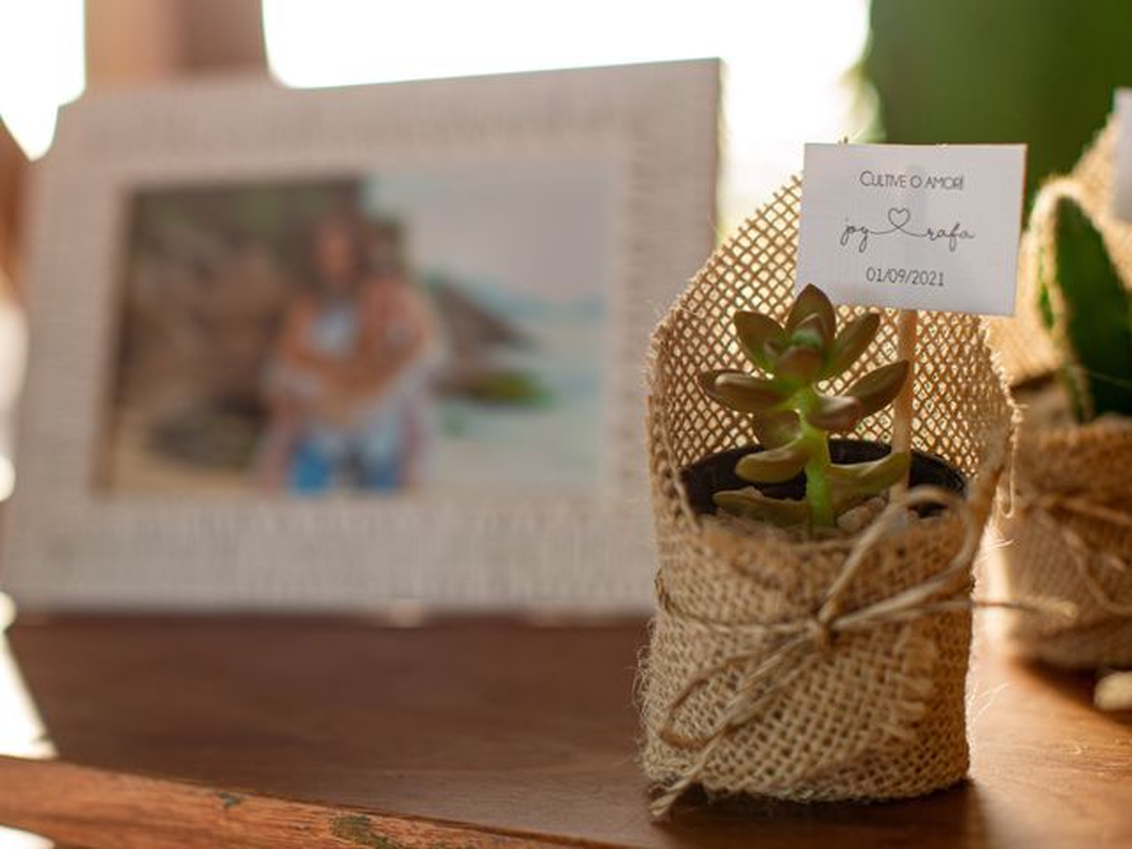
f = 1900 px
Out of the photograph of couple located at (363, 335) and the burlap wrapping located at (779, 584), closest to the camera is the burlap wrapping.
Measured along its longest side, the jute twine bow located at (814, 632) is about 8.3 cm.
The actual length of the photograph of couple located at (363, 335) is close to 16.1 cm.
From one end to the other, the burlap wrapping located at (779, 584) is roughly 12.1 cm.
Measured across, the paper tag located at (913, 225) comes to 4.4 cm.
The span of the burlap wrapping located at (779, 584) from edge to edge is 6.1 cm.
The straight-line distance between the paper tag located at (913, 225) and the wooden skewer stick located at (908, 388) is 3.3 cm.
